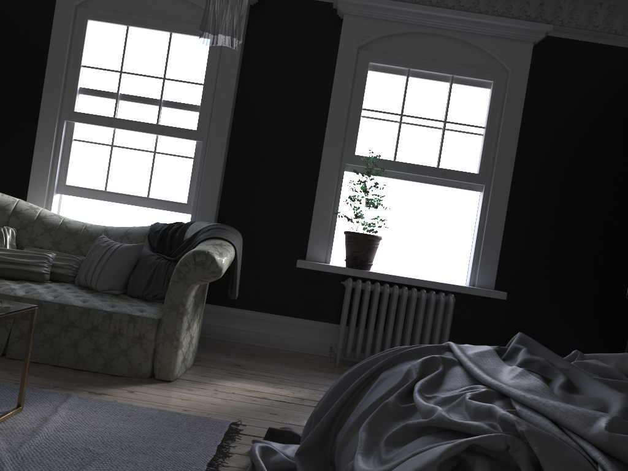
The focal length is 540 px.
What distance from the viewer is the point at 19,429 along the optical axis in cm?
262

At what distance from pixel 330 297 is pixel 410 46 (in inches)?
101

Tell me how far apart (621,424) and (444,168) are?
13.2 feet

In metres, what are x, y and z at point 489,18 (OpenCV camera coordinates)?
(1.65, -2.14, 5.11)

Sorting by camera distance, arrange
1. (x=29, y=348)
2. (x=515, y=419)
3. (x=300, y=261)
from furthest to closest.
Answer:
(x=300, y=261) > (x=29, y=348) > (x=515, y=419)

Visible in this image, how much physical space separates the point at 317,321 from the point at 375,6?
3082 millimetres

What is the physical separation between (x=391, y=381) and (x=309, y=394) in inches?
63.6

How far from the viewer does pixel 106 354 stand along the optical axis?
3.75 metres

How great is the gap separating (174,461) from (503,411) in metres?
1.64

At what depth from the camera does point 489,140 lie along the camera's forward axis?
17.2 feet

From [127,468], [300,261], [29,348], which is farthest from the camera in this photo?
[300,261]

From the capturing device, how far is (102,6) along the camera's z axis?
531 cm

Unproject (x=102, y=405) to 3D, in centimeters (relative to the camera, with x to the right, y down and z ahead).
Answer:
(-121, 91, 310)

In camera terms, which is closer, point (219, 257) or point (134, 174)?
point (219, 257)

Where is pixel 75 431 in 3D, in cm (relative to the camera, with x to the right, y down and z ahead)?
(-118, 92, 270)

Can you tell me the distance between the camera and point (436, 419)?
5.47 ft

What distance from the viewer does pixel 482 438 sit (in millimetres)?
1434

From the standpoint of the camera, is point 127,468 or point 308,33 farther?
point 308,33

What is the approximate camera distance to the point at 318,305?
5409 mm

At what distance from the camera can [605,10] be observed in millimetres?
5262

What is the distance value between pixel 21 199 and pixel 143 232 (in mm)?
1608

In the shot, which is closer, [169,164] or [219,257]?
[219,257]

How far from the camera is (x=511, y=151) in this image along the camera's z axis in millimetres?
5230
